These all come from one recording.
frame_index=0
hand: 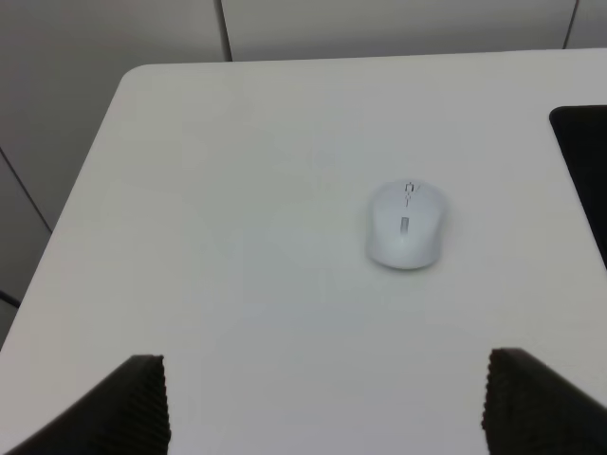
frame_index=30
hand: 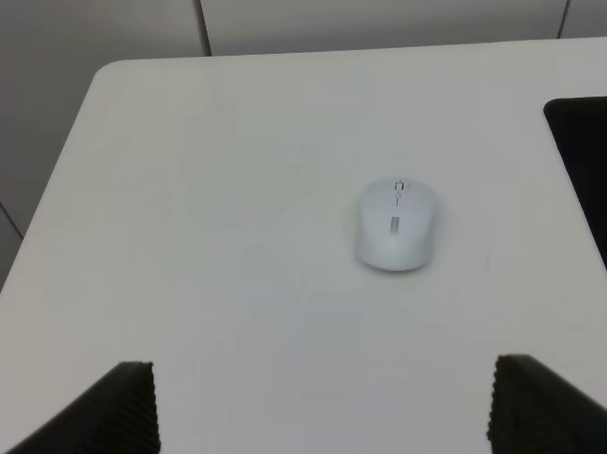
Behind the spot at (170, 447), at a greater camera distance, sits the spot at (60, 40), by 337 millimeters.
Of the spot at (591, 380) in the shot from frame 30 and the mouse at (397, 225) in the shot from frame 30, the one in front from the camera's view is the spot at (591, 380) in the shot from frame 30.
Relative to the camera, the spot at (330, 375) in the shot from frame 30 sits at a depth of 415 millimeters.
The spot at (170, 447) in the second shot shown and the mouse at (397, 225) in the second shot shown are 231 millimeters apart.
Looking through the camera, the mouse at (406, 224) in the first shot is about 476 millimeters away.
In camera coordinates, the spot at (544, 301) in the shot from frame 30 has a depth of 447 millimeters.
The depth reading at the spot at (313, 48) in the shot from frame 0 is 726 millimeters.
